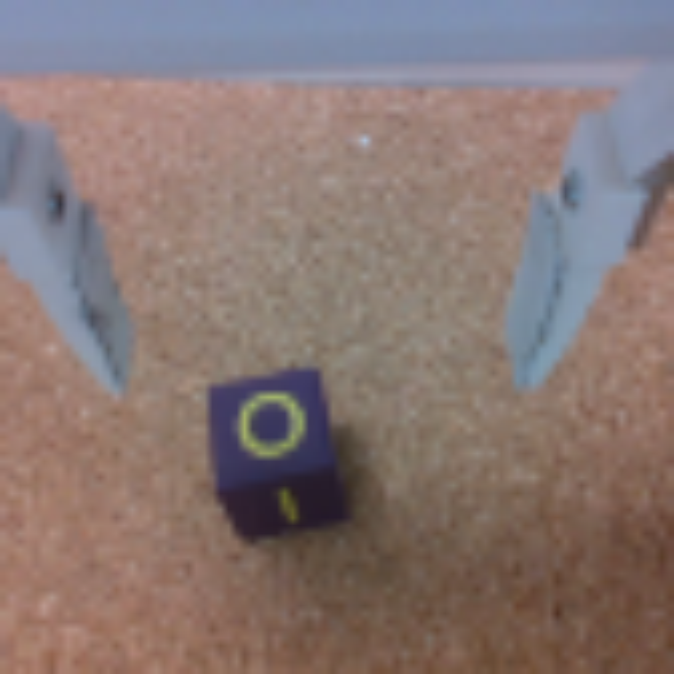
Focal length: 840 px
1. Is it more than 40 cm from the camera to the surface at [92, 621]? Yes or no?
No.
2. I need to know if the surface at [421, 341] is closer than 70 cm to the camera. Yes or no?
Yes.
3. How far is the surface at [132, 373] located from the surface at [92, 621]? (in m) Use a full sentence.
The straight-line distance between the surface at [132, 373] and the surface at [92, 621] is 0.087 m.
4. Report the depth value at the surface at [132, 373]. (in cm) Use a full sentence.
Measured from the camera, the surface at [132, 373] is 29.7 cm away.
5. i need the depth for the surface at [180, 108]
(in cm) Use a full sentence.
Relative to the camera, the surface at [180, 108] sits at a depth of 38.8 cm.
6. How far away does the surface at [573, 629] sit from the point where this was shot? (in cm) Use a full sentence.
The surface at [573, 629] sits 22.7 cm from the camera.
